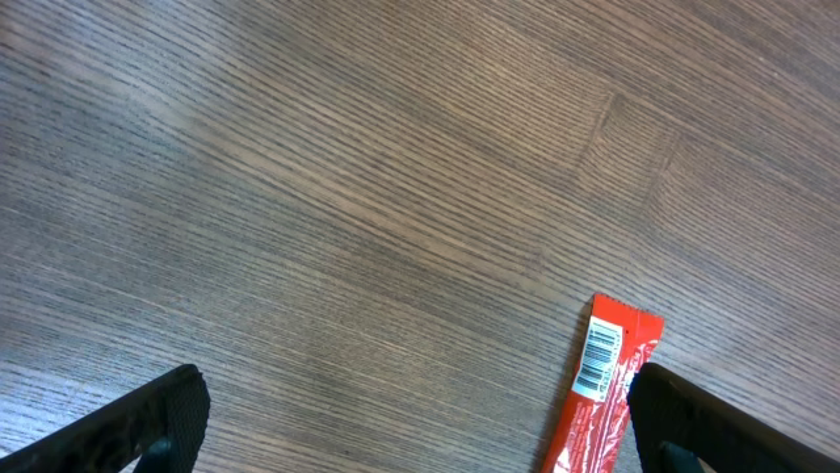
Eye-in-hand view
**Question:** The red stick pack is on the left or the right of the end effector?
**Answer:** right

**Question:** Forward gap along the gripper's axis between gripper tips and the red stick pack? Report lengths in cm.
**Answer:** 7.5

